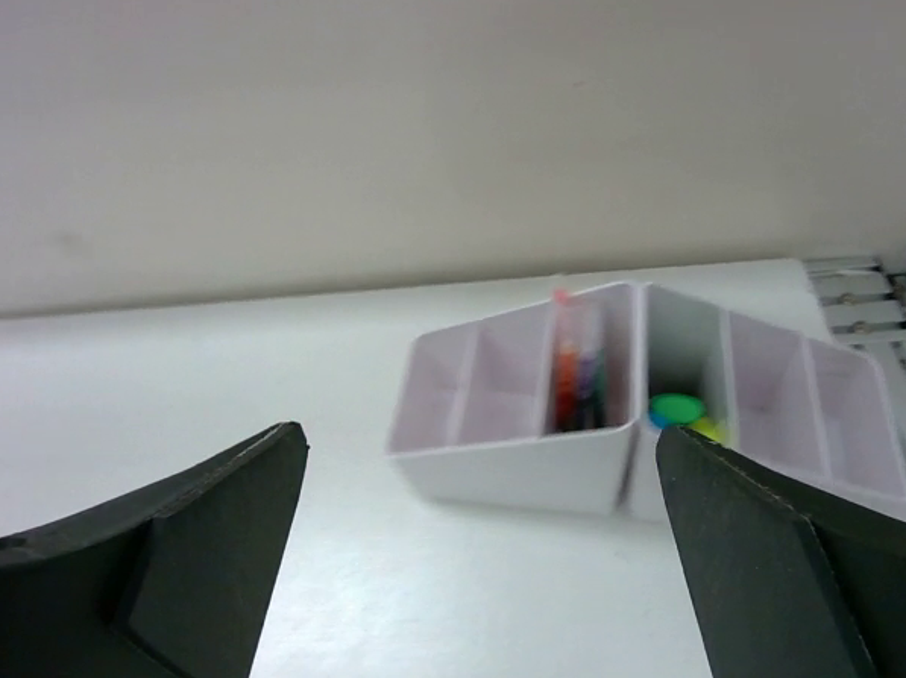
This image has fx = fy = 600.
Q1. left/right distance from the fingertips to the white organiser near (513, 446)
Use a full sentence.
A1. The left-right offset of the white organiser near (513, 446) with respect to the end effector is 1.9 cm to the right.

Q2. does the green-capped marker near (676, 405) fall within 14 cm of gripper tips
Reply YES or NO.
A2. NO

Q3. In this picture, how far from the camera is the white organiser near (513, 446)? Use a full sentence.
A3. From the viewpoint of this photo, the white organiser near (513, 446) is 32.1 cm away.

